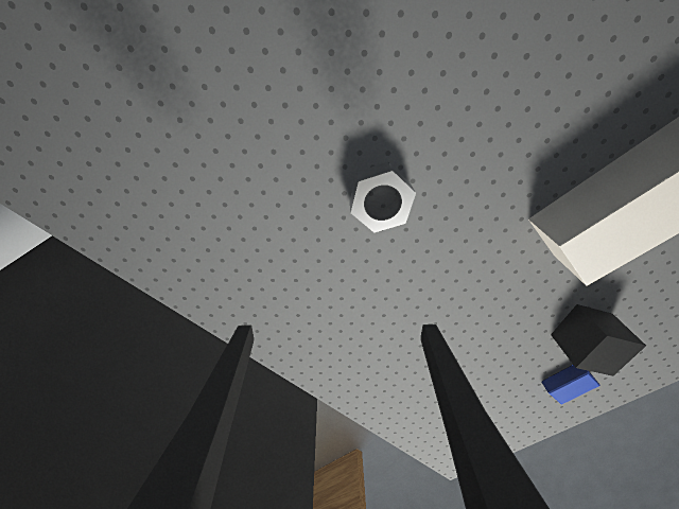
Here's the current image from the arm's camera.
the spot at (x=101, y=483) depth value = 13.5 in
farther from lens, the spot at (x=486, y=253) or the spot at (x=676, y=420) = the spot at (x=676, y=420)
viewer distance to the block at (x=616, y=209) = 6.7 in
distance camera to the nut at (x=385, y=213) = 7.8 in
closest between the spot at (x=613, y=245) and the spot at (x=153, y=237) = the spot at (x=613, y=245)
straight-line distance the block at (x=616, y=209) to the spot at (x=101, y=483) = 19.4 in
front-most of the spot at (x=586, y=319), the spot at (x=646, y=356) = the spot at (x=586, y=319)
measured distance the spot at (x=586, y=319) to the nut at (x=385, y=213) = 6.6 in
